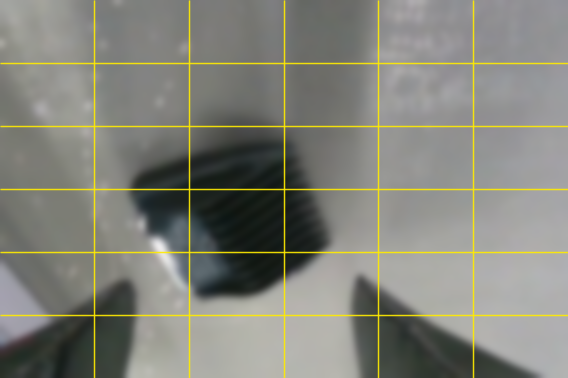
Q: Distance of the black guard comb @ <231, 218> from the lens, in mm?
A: 144 millimeters
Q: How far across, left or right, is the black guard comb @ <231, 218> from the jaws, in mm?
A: 3 millimeters to the left
